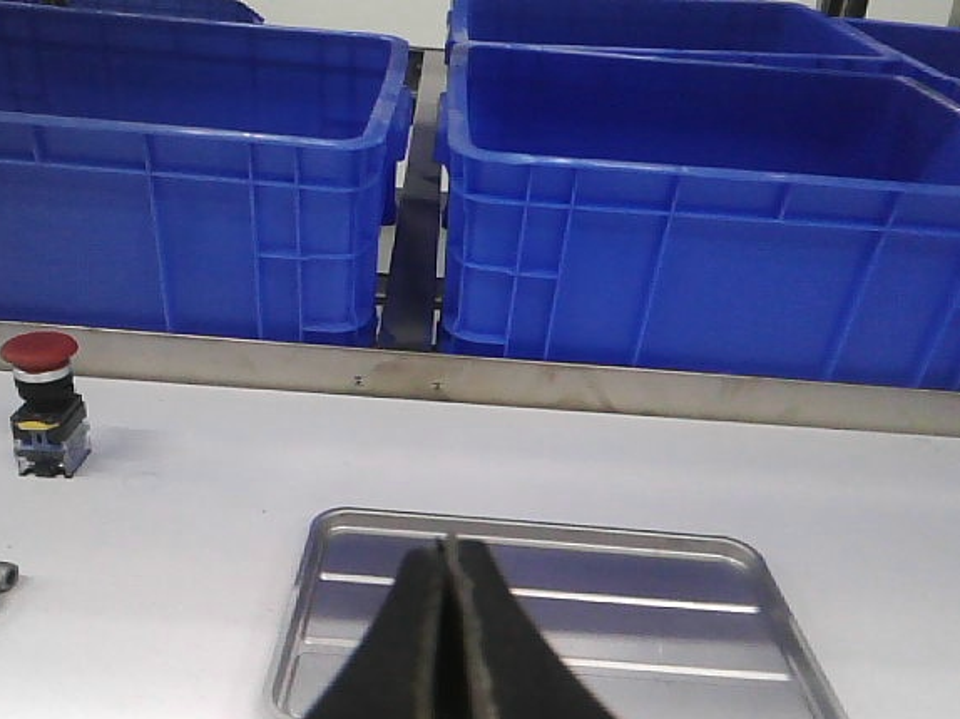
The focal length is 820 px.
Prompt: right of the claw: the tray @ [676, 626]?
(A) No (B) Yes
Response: (B) Yes

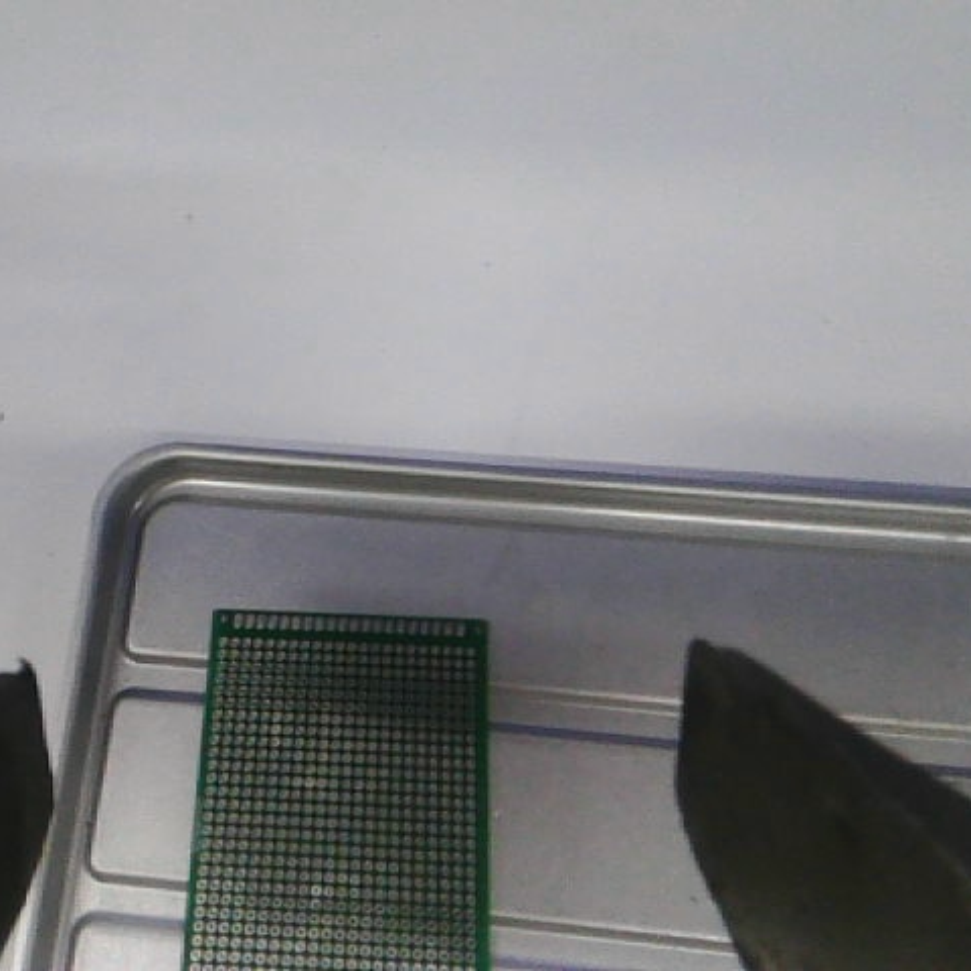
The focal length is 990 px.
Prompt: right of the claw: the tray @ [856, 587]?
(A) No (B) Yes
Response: (B) Yes

